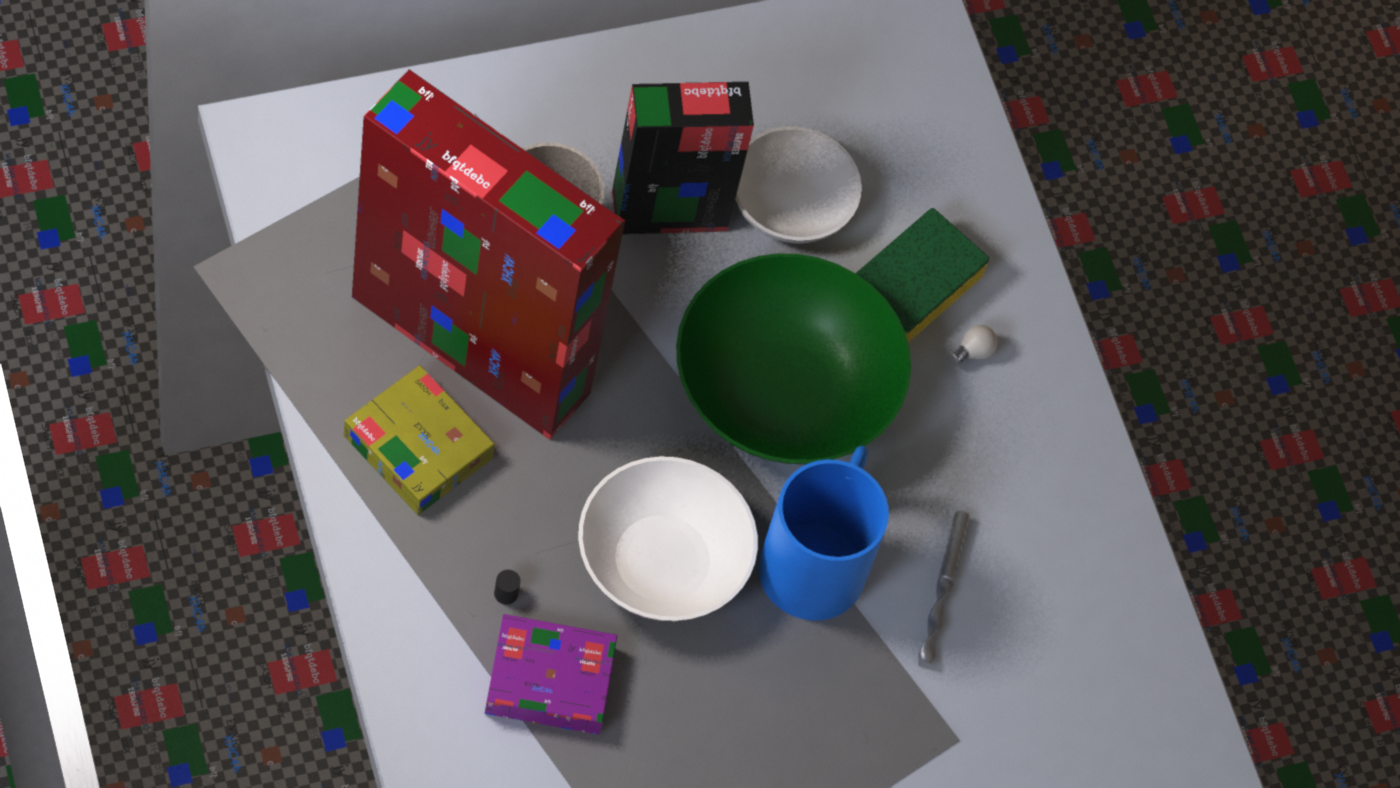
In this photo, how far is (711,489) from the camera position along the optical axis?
263.2 centimetres

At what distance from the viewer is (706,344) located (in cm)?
269.7

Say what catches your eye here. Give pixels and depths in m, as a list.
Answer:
- box (482,253): 2.509 m
- bulb (975,345): 2.724 m

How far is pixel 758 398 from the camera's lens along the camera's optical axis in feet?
8.86

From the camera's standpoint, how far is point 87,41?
12.505 feet

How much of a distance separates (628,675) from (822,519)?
0.632 ft

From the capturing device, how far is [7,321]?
11.964ft

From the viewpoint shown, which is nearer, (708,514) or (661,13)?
(708,514)

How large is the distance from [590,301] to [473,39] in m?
0.61

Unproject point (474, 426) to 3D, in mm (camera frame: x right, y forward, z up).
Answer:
(-168, 2634, -24)

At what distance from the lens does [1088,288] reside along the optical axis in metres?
3.82

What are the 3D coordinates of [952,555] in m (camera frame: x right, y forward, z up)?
(0.189, 2.650, -0.121)

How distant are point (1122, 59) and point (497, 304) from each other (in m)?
1.57

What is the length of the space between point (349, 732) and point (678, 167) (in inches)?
39.82

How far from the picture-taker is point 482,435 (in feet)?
8.63

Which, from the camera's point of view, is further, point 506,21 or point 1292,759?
point 1292,759

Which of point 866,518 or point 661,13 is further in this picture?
point 661,13

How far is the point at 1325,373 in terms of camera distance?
380.5 cm
